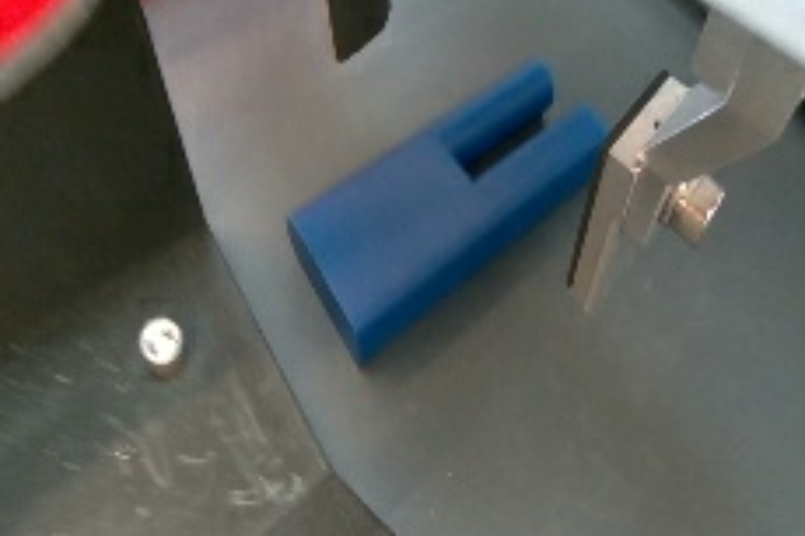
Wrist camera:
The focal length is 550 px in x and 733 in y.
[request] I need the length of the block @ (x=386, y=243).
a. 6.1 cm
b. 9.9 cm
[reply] b. 9.9 cm
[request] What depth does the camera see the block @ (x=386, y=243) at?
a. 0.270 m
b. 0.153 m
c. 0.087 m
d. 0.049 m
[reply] b. 0.153 m
